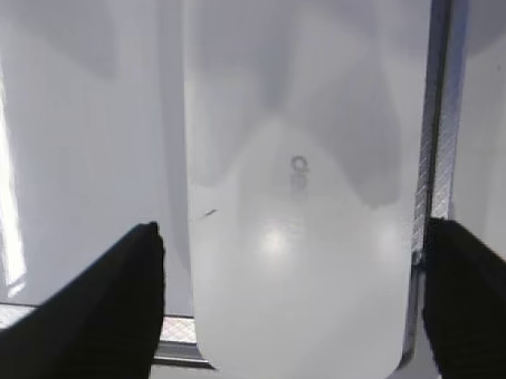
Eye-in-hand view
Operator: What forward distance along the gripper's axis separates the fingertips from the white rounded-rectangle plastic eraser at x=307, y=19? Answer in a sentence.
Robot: Along the gripper's pointing direction, the white rounded-rectangle plastic eraser lies ahead of the fingertips by 36 mm.
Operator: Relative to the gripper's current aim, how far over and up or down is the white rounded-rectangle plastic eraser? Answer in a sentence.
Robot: The in-plane displacement between the gripper axis and the white rounded-rectangle plastic eraser amounts to 5 mm right and 45 mm up.
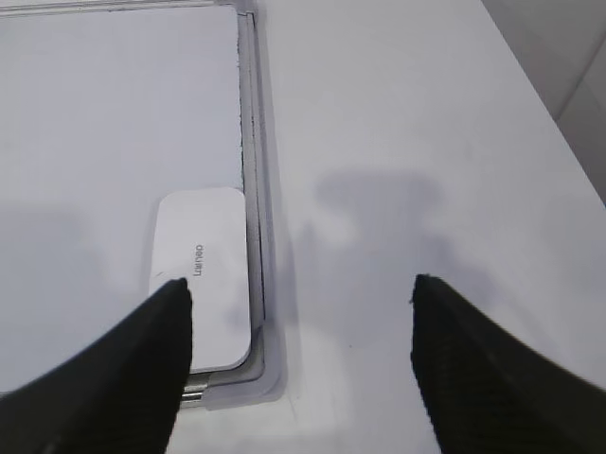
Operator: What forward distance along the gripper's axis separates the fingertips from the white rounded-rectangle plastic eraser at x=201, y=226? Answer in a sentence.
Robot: Along the gripper's pointing direction, the white rounded-rectangle plastic eraser lies ahead of the fingertips by 187 mm.
